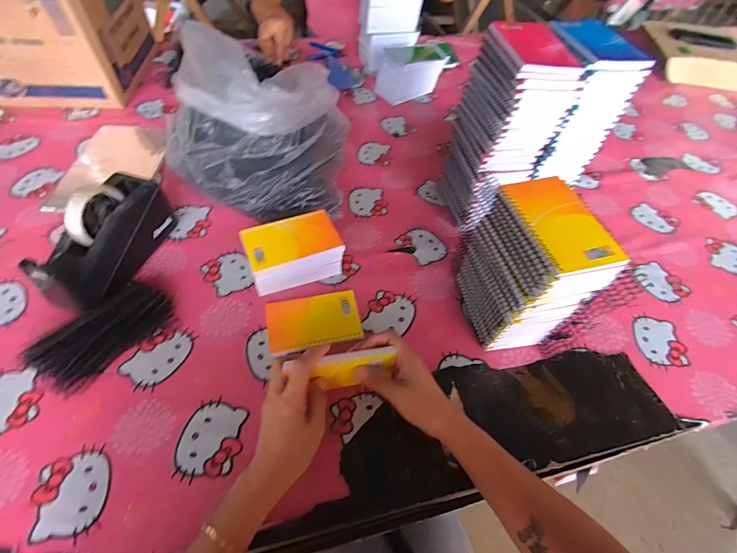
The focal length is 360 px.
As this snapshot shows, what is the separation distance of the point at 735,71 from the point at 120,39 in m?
1.583

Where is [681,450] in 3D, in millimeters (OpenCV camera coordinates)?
(1178, 653, 1358)

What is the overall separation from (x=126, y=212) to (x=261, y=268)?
215mm

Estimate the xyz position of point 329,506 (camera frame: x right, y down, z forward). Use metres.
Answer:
(-0.043, 0.253, 0.396)

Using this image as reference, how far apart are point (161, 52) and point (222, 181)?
754 mm

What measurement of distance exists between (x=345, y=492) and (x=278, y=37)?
0.971 m

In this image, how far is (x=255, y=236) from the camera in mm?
524

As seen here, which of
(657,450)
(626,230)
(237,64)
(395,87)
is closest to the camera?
(237,64)

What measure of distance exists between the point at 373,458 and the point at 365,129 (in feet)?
2.307

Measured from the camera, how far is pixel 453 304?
0.561 metres

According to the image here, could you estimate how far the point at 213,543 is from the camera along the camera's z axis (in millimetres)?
325

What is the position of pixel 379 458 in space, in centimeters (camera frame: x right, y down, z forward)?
(1.3, 21.7, 43.0)

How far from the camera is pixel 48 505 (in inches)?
15.00

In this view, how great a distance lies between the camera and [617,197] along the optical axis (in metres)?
0.740

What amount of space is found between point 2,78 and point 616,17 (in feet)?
8.335

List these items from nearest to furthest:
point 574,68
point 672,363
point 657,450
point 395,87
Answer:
point 574,68, point 672,363, point 395,87, point 657,450

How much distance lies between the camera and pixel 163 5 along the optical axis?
1.805m

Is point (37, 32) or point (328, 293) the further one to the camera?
point (37, 32)

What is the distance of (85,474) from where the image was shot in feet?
1.306

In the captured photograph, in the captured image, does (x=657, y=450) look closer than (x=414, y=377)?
No

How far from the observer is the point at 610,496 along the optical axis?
1.214 meters

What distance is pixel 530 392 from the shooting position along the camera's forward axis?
48.9cm

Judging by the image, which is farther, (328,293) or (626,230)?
(626,230)
